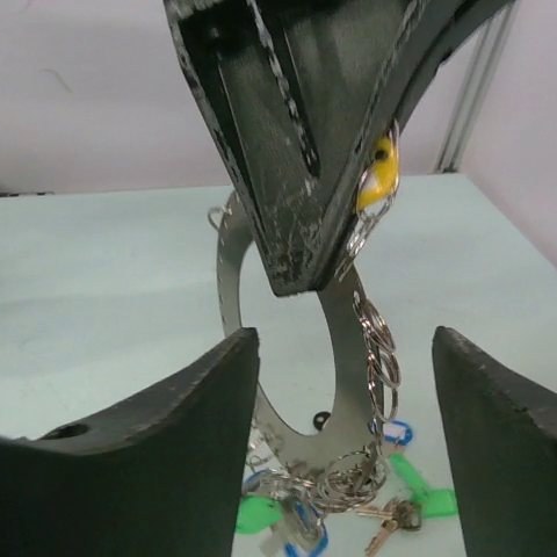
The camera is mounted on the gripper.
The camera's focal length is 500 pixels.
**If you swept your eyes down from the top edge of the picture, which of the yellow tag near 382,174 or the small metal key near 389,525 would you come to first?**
the yellow tag

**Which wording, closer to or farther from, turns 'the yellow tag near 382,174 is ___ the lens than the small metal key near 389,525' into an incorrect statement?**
farther from

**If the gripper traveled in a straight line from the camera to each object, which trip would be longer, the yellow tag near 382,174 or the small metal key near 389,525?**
the small metal key

